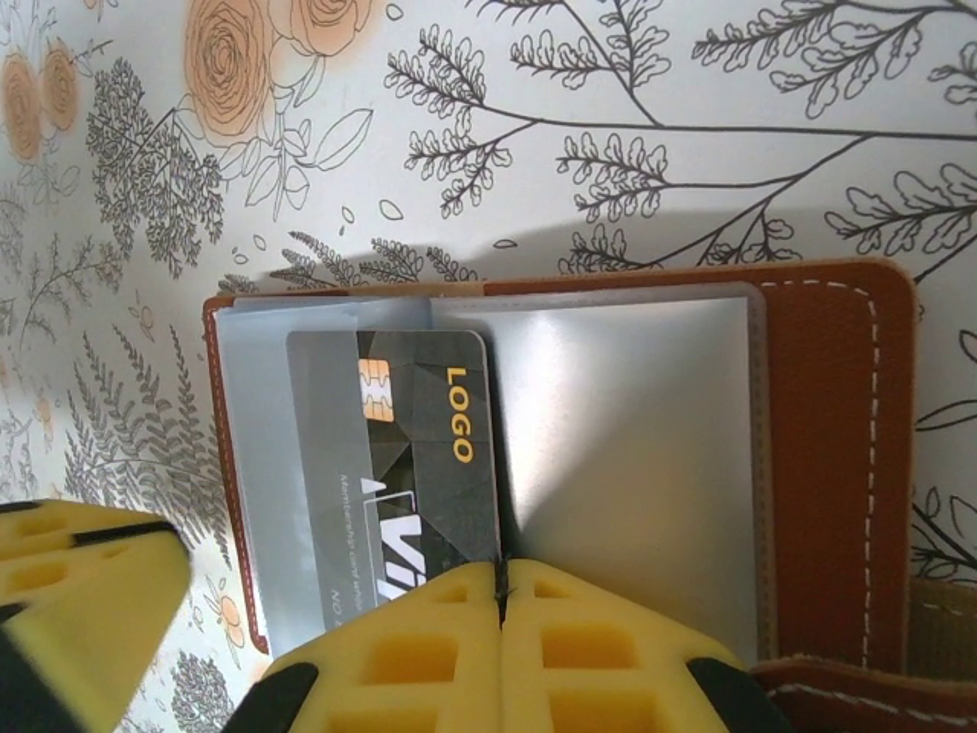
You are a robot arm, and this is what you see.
The end effector points straight at the open rust-brown leather card holder located at (832,458) after shifting 4.1 centimetres to the right and 3.0 centimetres up.
In the gripper's camera frame, the direction toward the dark grey VIP card located at (391,458) is up.
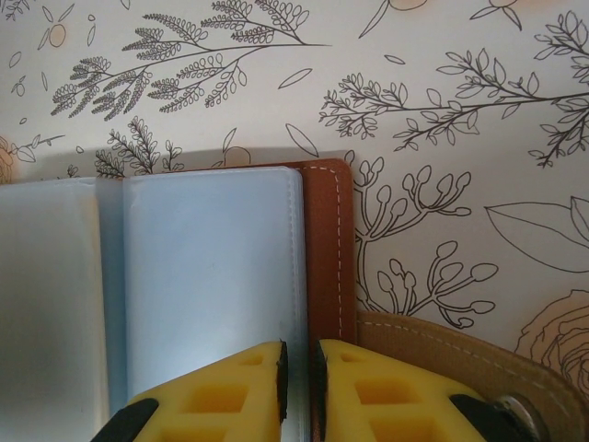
The end effector points straight at the card holder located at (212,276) after shifting 2.5 centimetres to the left and 1.5 centimetres up.
